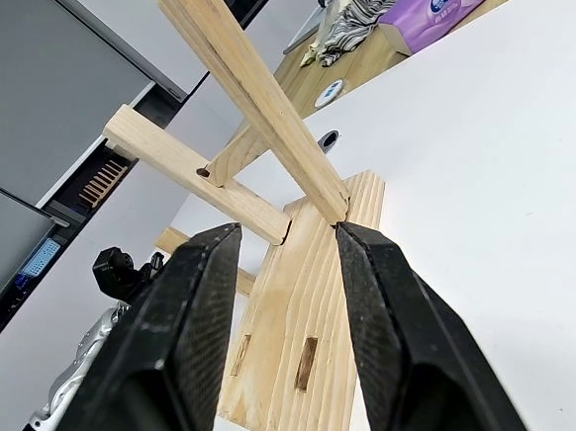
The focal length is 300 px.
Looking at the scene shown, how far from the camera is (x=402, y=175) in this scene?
0.926 feet

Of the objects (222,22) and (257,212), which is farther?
(257,212)

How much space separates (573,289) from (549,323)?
0.021m

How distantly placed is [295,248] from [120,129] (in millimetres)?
200

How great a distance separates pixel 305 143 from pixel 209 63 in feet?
0.281

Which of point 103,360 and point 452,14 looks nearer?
point 103,360

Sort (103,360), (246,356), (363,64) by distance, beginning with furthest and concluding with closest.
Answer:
(363,64), (246,356), (103,360)

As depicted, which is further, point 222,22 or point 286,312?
point 286,312

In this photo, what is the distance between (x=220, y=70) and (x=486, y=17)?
1.058ft

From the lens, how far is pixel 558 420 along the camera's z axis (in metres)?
0.124

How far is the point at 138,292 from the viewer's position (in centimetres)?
32.0

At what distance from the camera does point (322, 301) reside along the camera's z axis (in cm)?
23.0

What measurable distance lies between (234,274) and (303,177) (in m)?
0.160

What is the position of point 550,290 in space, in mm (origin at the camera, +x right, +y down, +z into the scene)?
(134, 38, 154)

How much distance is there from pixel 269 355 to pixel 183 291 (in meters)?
0.201

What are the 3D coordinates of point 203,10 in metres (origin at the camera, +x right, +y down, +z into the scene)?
(-0.048, -0.115, 0.170)

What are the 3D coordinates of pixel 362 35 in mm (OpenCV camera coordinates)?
(162, -394, 665)

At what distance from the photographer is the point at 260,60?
0.652ft

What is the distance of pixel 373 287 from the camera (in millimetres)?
66

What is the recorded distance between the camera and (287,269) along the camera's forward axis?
0.949 feet

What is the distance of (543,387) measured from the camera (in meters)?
0.134

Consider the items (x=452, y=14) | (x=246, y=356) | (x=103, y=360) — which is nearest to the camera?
(x=103, y=360)

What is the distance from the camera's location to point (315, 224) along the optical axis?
29.8 centimetres
